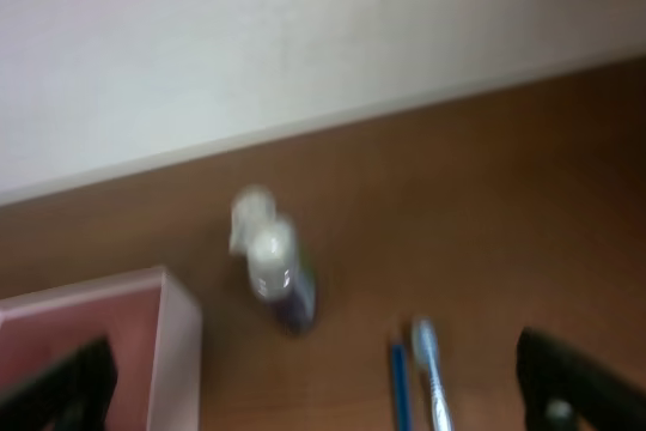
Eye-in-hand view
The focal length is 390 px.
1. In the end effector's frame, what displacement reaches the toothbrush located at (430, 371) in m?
right 0.114 m / down 0.198 m / forward 0.183 m
